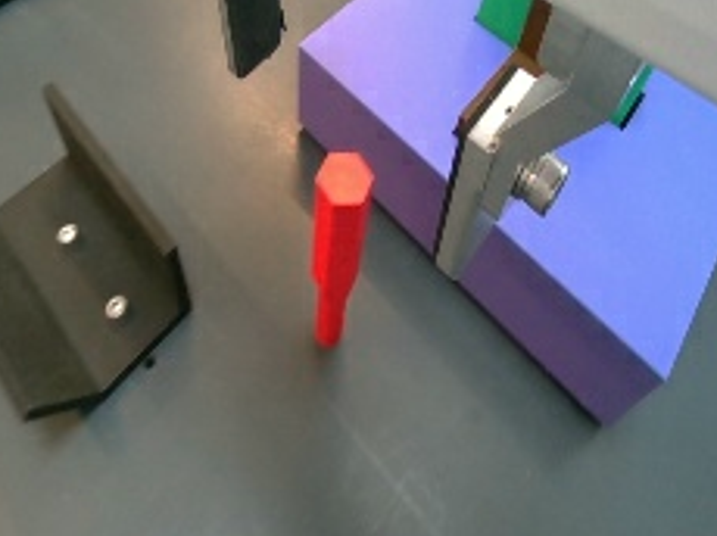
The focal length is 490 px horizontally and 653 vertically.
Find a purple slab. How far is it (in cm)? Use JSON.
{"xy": [606, 291], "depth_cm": 22.8}
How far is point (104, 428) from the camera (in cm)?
24.2
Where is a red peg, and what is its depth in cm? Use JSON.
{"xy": [344, 182], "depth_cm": 19.0}
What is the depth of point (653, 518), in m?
0.237
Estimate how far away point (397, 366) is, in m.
0.265
